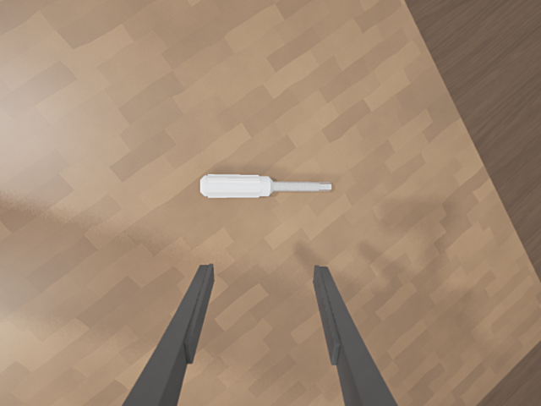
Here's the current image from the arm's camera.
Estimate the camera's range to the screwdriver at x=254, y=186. ~0.194 meters.
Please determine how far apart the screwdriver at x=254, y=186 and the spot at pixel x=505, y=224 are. ~0.252 meters.
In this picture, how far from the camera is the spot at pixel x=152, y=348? ~0.204 meters.
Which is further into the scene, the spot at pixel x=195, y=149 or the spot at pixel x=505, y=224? The spot at pixel x=505, y=224.
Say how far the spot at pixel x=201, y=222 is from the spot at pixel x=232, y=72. ~0.106 meters.
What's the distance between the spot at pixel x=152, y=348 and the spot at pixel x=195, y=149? ~0.146 meters.
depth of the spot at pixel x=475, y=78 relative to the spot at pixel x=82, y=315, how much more ~0.836 meters.
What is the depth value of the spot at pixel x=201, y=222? ~0.203 meters.
